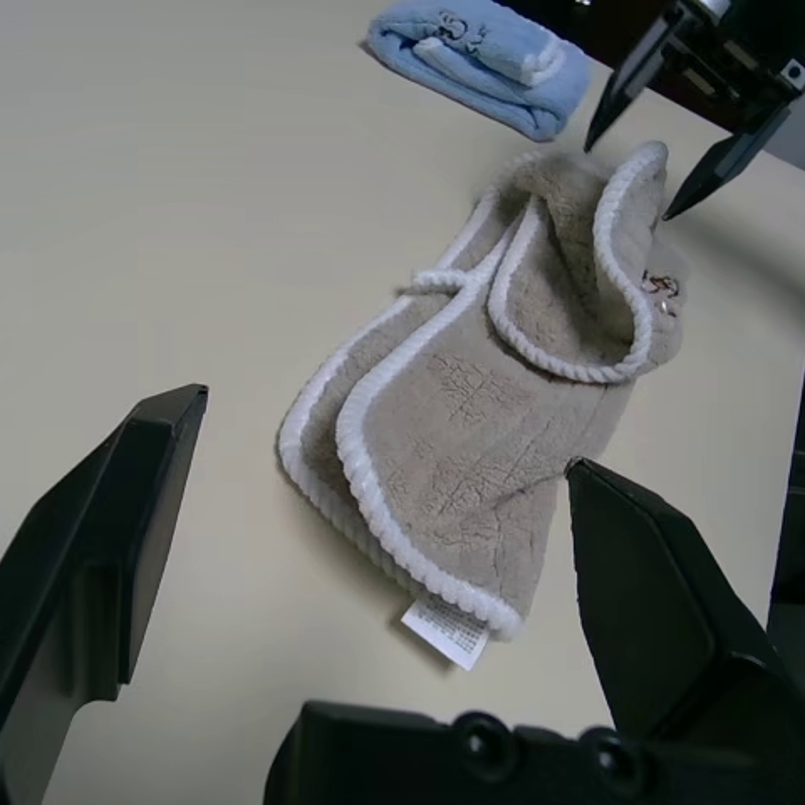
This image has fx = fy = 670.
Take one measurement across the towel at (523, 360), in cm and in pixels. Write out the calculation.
Actual size ≈ 12.5 cm
Edge pixels: (404, 293), (619, 414)
Size in pixels = √((619 - 404)² + (414 - 293)²) = 247 px
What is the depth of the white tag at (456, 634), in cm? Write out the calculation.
Actual size ≈ 2.8 cm
Edge pixels: (412, 605), (482, 651)
Size in pixels = √((482 - 412)² + (651 - 605)²) = 84 px
Depth = focal length · actual size / size in pixels = 670 · 2.8 / 84 = 22.3 cm
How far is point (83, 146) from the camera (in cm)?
37.9
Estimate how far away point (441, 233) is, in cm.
40.2
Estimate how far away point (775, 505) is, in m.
0.32
